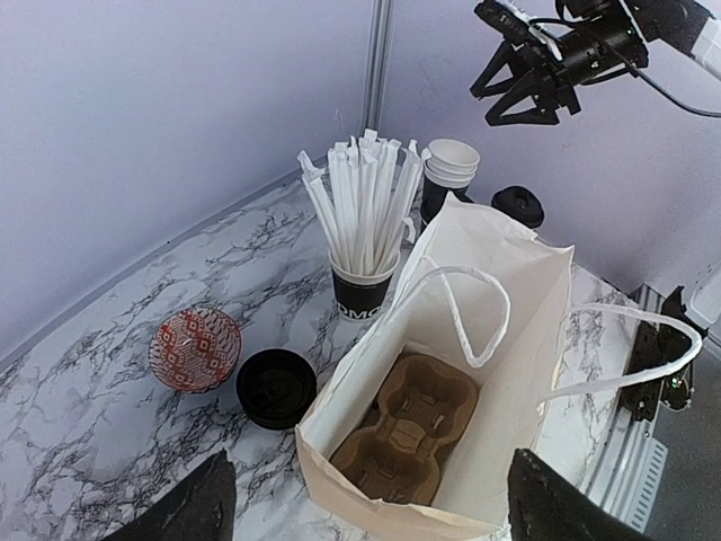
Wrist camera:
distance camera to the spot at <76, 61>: 33cm
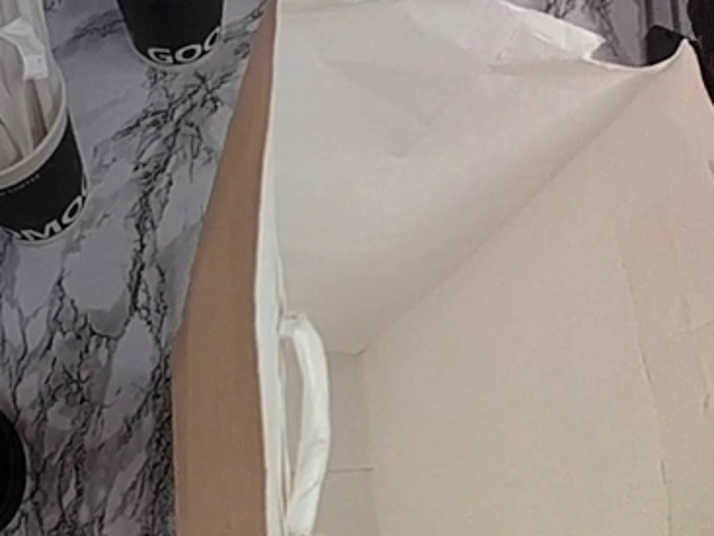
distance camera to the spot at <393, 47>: 14cm
